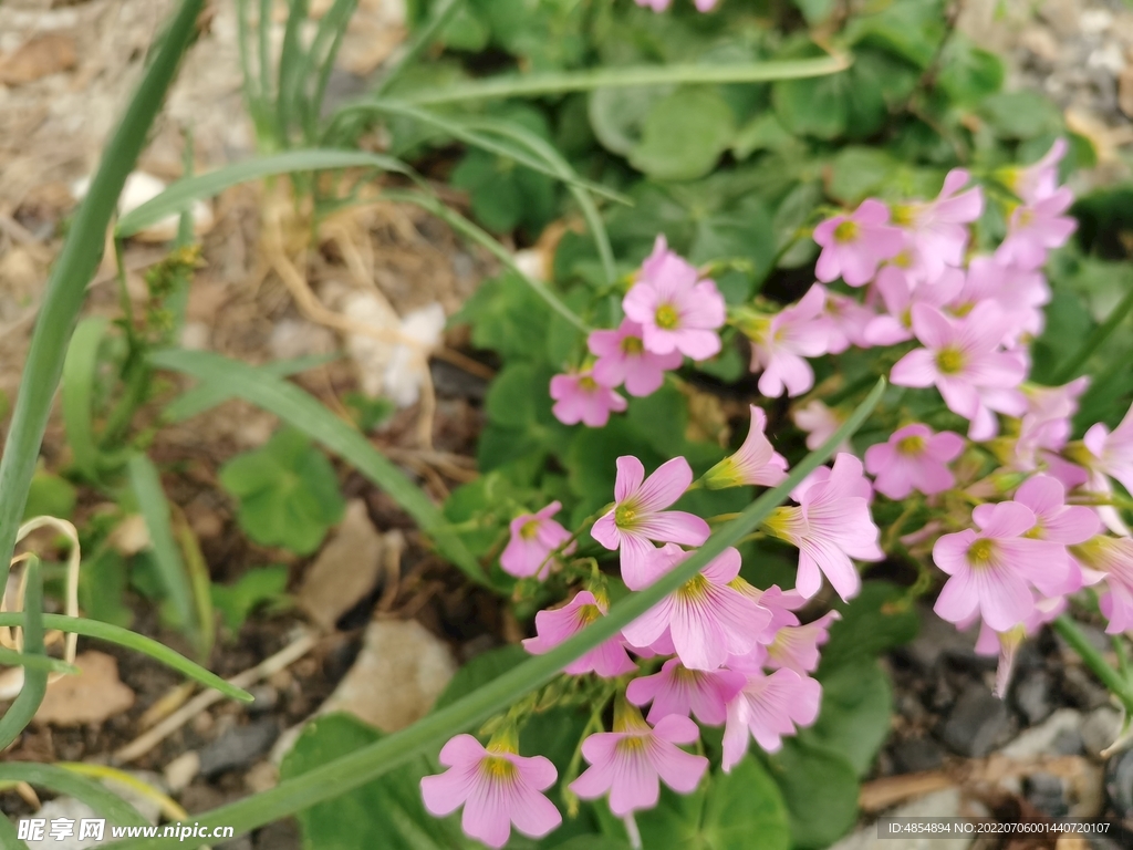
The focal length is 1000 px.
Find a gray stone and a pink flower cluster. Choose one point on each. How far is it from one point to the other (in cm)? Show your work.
Gray stone: pixel (239, 747), depth ≈ 15.1 cm
Pink flower cluster: pixel (644, 340), depth ≈ 13.2 cm
Offset across the image ≈ 8.5 cm
Depth offset = 15.1 - 13.2 = 1.9 cm
Total distance = sqrt(offset across the image^2 + depth offset^2) = sqrt(8.5^2 + 1.9^2) = 8.7 cm
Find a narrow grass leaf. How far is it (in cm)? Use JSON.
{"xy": [326, 436], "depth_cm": 14.6}
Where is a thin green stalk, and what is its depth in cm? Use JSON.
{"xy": [627, 80], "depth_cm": 17.4}
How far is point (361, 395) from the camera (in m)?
0.184
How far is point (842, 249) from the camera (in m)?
0.140
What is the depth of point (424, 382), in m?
0.190
